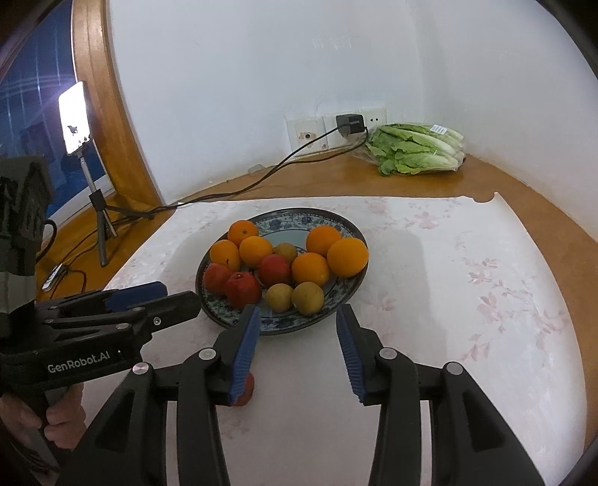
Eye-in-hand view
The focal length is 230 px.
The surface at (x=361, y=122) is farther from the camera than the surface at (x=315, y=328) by 255 millimetres.
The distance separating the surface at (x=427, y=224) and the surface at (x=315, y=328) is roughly 186 millimetres.
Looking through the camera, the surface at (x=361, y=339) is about 88 millimetres away.
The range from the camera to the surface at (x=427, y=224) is 251 millimetres.
